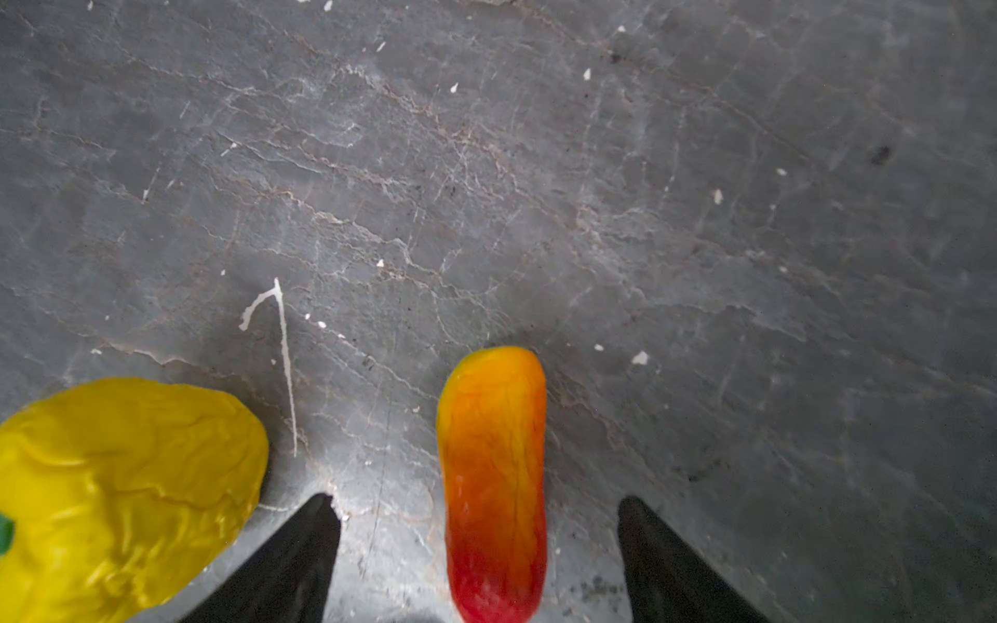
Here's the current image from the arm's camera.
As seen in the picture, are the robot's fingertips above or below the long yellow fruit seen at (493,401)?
Below
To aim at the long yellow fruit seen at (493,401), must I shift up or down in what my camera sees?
up
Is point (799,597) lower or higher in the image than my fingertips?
Lower
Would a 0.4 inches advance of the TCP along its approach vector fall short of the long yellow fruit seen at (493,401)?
Yes
